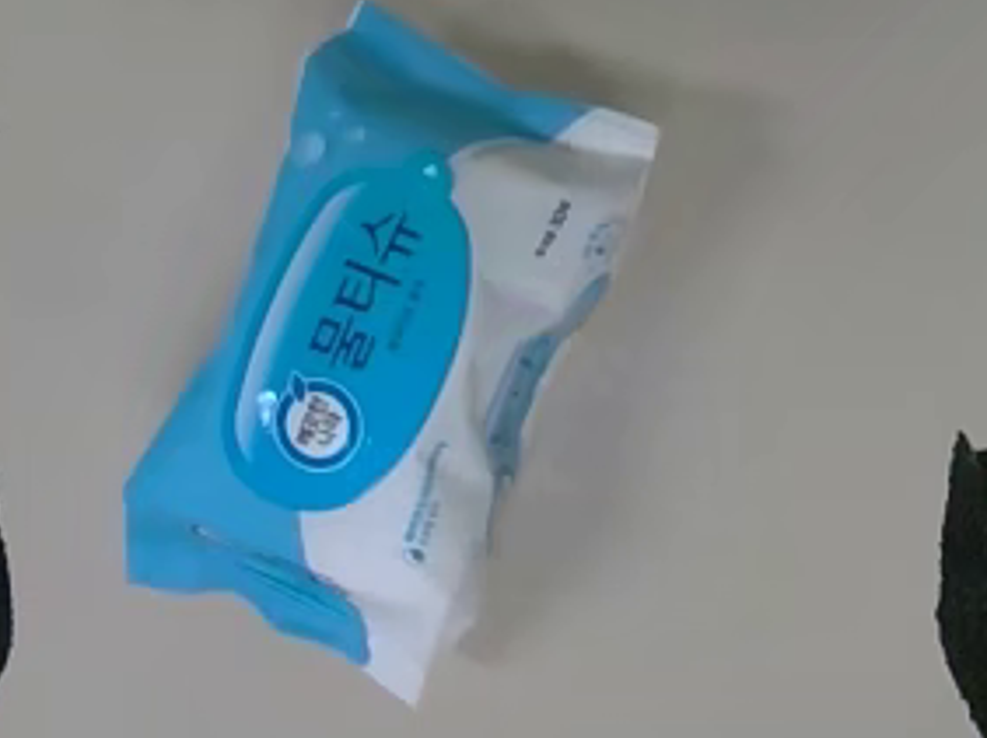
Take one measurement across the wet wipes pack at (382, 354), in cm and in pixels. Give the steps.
Physical size ≈ 13.9 cm
Edge pixels: (269, 622), (498, 84)
Size in pixels = √((498 - 269)² + (622 - 84)²) = 585 px
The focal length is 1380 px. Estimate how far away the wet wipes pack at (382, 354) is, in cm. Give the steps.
Distance = focal length · physical size / size in pixels = 1380 · 13.9 / 585 = 32.8 cm
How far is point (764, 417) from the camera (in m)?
0.350
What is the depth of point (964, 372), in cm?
35.0
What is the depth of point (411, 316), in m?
0.302
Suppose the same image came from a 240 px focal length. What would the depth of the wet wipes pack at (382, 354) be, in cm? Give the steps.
Distance = focal length · physical size / size in pixels = 240 · 13.9 / 585 = 5.7 cm
